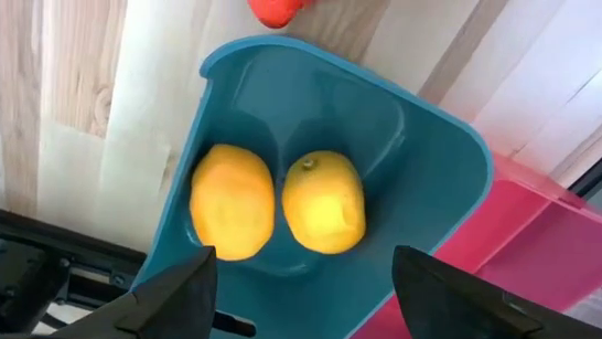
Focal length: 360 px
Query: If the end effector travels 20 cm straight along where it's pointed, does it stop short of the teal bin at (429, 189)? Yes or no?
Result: No.
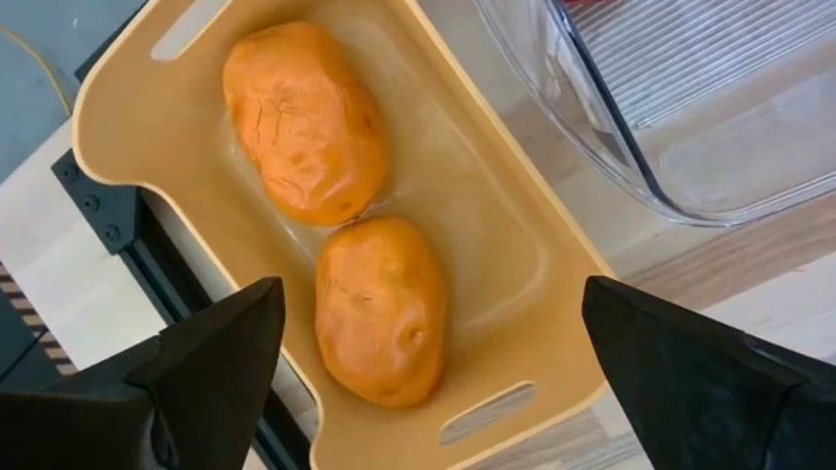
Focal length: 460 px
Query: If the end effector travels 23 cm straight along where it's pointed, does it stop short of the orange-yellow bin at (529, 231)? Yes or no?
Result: No.
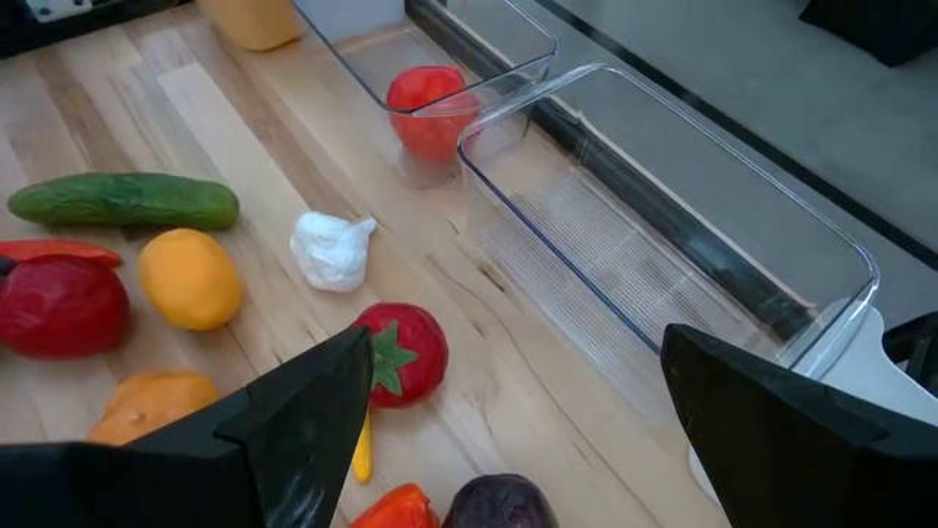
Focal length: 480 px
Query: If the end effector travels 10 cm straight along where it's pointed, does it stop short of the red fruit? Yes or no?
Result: Yes.
